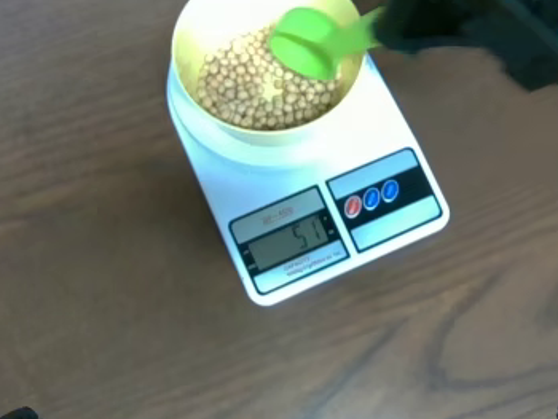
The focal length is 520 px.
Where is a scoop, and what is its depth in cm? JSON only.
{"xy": [310, 42], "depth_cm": 28.6}
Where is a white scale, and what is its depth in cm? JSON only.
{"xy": [327, 199], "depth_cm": 35.7}
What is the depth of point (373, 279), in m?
0.36
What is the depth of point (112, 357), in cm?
34.8
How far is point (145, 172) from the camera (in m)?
0.38
